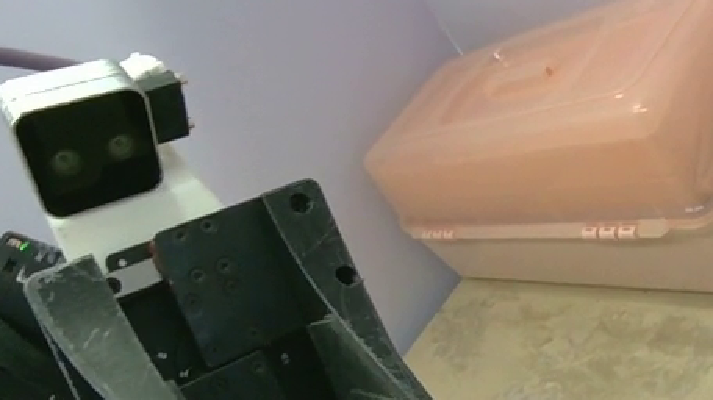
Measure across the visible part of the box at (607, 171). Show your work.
Real size ≈ 27.9 cm
Edge pixels: (556, 22), (647, 287)
Apparent size = √((647 − 556)² + (287 − 22)²) = 280 px
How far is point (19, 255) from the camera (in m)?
0.28
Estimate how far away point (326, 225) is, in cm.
23.6
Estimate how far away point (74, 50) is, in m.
0.66
